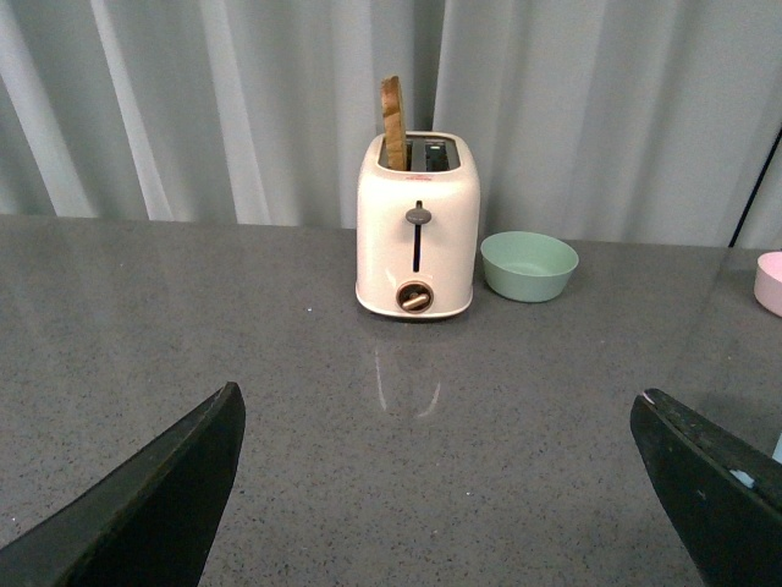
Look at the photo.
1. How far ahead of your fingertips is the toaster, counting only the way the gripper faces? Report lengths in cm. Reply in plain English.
Looks like 36.1 cm.
